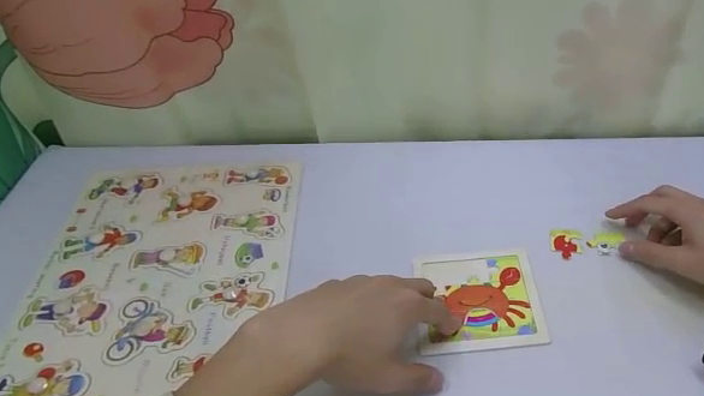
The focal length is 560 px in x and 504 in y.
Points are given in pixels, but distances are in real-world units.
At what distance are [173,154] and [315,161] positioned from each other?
0.540 ft

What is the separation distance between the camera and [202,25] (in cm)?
61.3

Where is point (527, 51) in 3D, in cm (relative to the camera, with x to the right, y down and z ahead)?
(18.9, -17.7, 58.4)

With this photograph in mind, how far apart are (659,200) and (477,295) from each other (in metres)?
0.195

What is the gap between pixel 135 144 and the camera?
72.8cm

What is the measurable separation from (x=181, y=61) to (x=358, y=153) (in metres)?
0.215

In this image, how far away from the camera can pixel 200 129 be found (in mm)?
709

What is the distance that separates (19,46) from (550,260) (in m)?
0.568

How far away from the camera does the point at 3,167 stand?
66.6 cm

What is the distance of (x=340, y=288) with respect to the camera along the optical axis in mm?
393

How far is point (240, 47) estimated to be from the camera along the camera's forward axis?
2.068 ft

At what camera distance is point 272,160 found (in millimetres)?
662

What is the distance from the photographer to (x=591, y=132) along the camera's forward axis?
0.658 m

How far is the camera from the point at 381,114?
669 millimetres

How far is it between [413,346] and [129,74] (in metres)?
0.441

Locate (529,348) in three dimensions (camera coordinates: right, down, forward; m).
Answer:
(0.147, 0.139, 0.448)

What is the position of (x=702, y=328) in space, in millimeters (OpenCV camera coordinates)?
(295, 123, 430)
